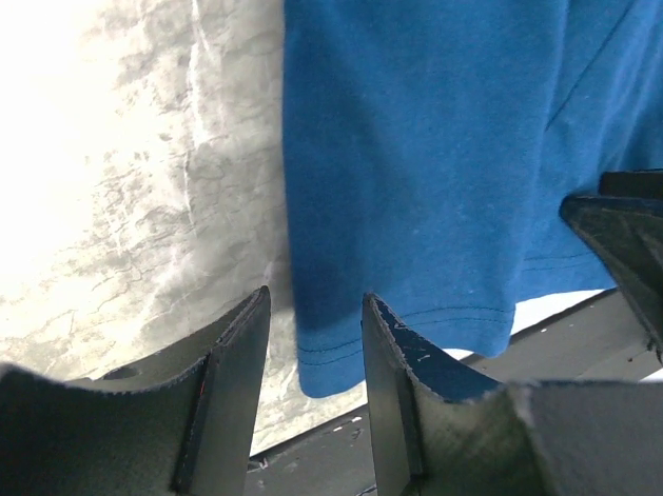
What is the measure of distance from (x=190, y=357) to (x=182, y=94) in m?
0.074

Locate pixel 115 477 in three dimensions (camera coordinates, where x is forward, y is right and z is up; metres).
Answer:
(0.052, -0.028, -0.030)

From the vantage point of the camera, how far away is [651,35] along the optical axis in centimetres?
16.1

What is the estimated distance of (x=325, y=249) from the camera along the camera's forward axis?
0.486ft

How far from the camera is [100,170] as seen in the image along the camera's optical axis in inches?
4.55

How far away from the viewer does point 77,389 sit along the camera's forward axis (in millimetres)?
42

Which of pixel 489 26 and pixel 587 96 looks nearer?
pixel 489 26

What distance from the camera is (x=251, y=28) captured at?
116 millimetres

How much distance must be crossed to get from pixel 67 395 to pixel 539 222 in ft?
0.652

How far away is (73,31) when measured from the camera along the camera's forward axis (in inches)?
3.93

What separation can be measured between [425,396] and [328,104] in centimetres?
9.5

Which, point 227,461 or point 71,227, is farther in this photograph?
point 71,227

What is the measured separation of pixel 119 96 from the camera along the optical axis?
11.0 centimetres

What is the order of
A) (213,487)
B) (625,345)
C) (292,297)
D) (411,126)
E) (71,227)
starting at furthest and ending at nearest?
(625,345)
(292,297)
(411,126)
(71,227)
(213,487)

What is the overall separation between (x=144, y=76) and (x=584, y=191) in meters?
0.191

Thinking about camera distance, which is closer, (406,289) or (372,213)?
(372,213)

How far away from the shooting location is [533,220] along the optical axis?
0.627ft

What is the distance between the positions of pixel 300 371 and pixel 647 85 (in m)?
0.194

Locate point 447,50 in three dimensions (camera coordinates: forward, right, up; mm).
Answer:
(133, 38, 64)

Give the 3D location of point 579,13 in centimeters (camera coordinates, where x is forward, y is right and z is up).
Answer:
(14.2, 8.6, 8.2)

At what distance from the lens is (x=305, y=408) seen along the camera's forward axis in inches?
7.76

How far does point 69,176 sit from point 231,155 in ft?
0.148

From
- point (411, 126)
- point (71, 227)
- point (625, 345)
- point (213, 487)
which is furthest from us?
point (625, 345)
